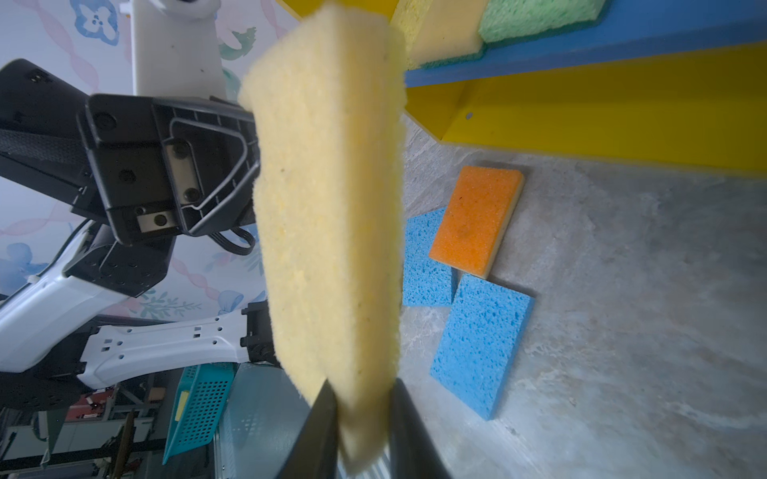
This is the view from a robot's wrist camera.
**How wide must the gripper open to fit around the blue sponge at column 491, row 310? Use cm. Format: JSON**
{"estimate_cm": 7.3}

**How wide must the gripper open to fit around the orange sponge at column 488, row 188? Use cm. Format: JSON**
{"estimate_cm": 6.9}

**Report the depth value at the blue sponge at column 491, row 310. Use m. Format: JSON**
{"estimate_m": 0.278}

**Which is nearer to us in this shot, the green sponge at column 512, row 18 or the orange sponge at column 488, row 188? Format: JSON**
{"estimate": "green sponge"}

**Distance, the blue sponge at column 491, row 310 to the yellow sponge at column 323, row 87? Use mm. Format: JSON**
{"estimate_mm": 282}

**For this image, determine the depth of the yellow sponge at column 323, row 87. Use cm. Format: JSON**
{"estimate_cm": 5.4}

